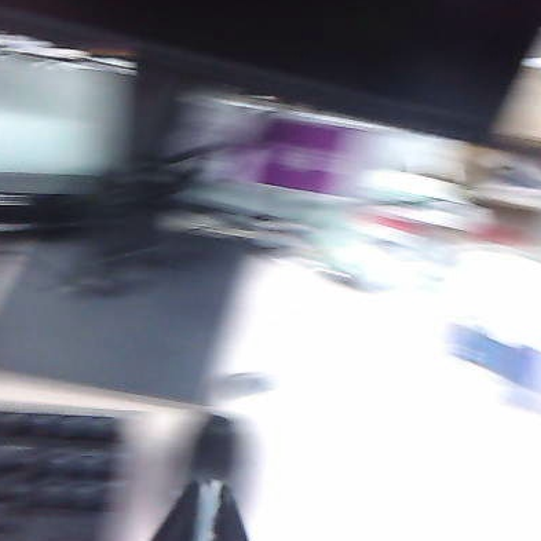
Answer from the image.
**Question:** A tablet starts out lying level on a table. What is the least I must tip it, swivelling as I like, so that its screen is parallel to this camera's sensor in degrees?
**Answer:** 46°

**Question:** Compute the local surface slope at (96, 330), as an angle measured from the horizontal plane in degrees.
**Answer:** 1°

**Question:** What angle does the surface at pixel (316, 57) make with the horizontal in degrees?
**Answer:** 90°

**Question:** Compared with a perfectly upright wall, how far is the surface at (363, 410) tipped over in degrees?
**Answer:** 90°

